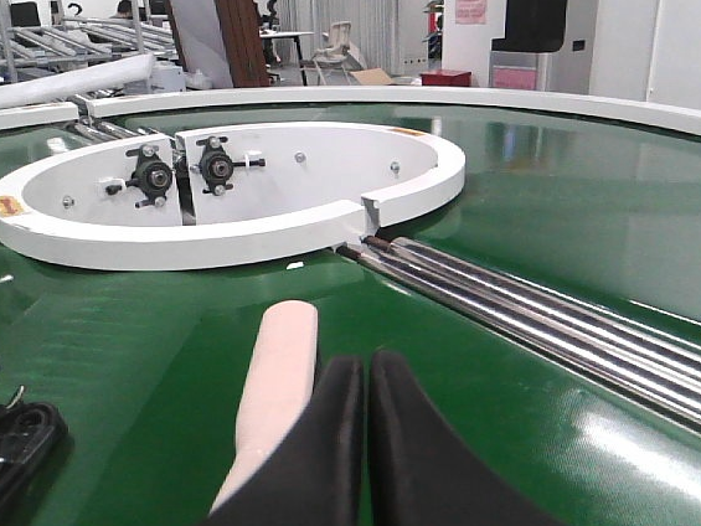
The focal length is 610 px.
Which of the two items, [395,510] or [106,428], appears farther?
[106,428]

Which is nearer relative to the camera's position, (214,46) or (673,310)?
(673,310)

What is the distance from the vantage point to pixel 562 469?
0.349 m

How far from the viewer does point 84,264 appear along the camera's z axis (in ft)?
2.047

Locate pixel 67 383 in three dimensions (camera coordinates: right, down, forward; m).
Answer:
(-0.203, 0.087, 0.450)

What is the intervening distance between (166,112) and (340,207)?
41.61 inches

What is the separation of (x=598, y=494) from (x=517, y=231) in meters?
0.409

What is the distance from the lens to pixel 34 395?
0.440m

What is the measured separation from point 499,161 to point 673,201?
292 mm

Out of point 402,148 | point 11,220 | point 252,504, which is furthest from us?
point 402,148

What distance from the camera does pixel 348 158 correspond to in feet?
3.639

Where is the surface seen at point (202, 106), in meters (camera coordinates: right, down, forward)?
(-0.388, -0.415, 1.619)

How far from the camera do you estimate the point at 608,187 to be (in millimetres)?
844

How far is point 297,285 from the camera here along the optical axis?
0.583 m

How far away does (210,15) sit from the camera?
2017mm

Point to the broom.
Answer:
[277,391]

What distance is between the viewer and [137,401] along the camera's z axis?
16.80 inches

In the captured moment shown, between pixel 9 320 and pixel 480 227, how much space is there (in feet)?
1.615
